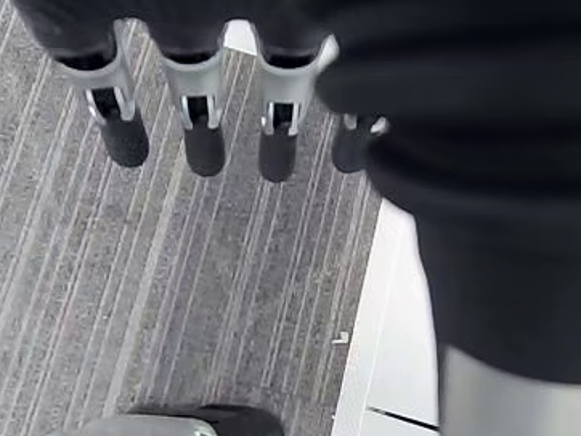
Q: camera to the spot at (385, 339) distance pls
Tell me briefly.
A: The distance from the camera to the spot at (385, 339) is 22 in.
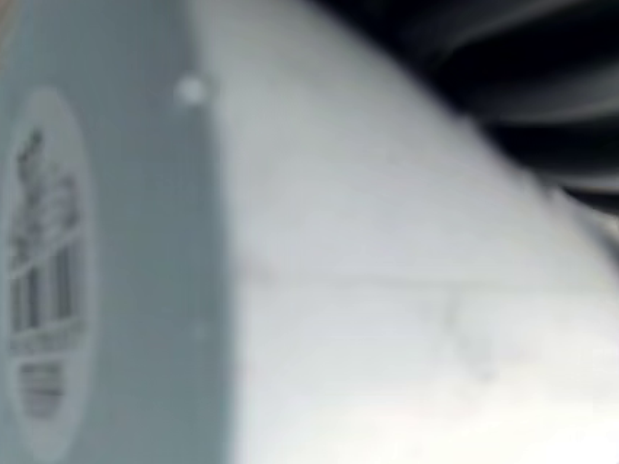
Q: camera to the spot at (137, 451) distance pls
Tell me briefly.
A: The distance from the camera to the spot at (137, 451) is 2 in.
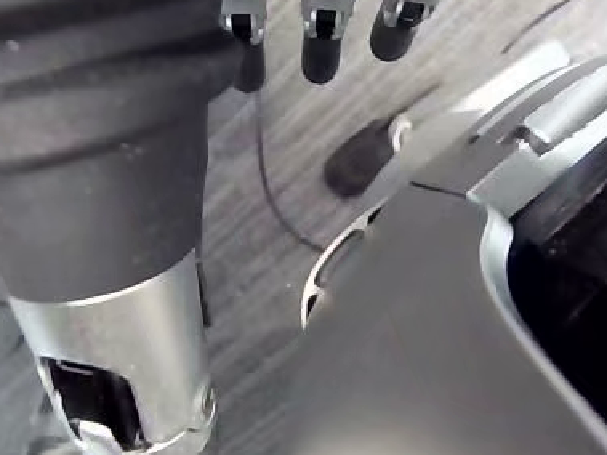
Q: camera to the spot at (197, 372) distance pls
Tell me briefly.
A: The distance from the camera to the spot at (197, 372) is 3 in.
